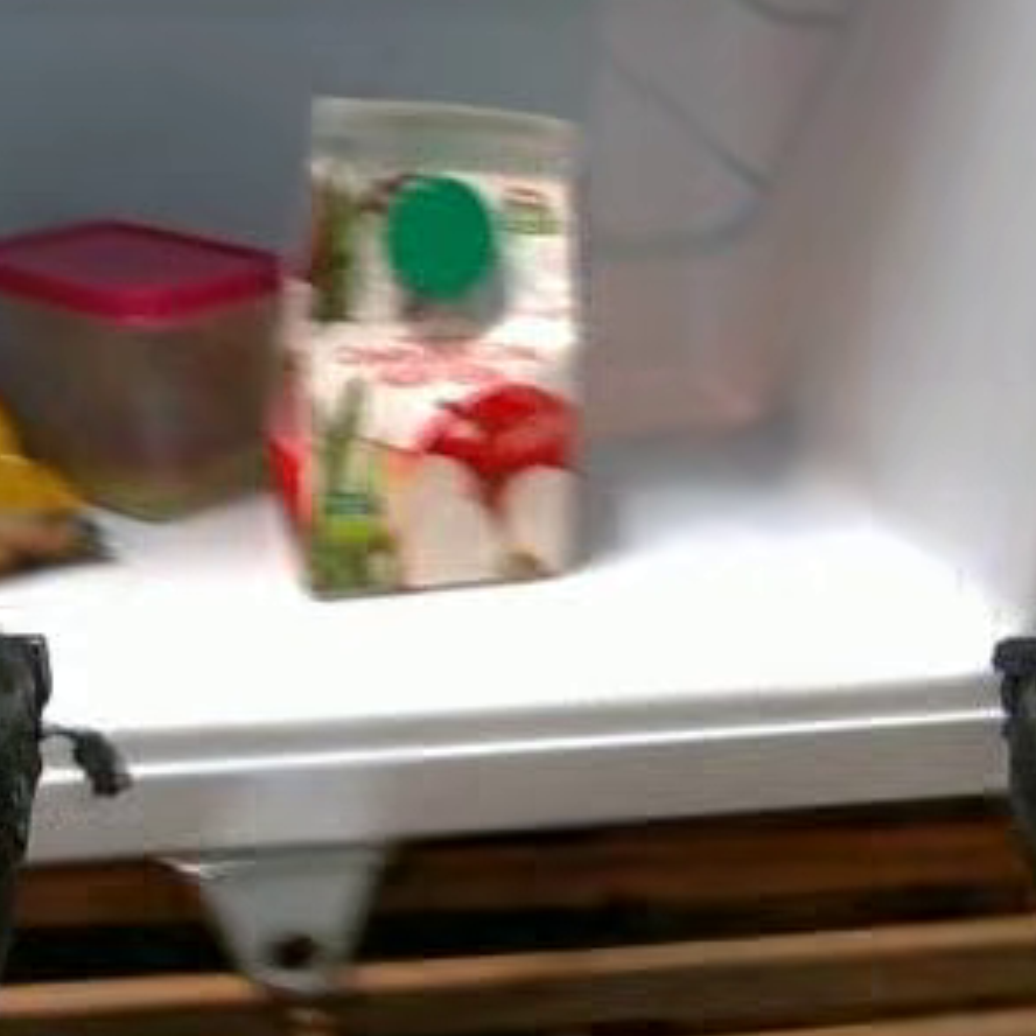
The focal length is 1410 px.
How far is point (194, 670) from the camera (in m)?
0.328
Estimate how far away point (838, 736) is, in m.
0.326
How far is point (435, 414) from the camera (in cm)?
34.5
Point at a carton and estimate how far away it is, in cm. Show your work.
Location: (432, 344)
Edges: (427, 103), (427, 589)
Apparent size = 589 - 103 = 486 px
Real size ≈ 11.9 cm
Depth = focal length * real size / apparent size = 1410 * 11.9 / 486 = 34.5 cm
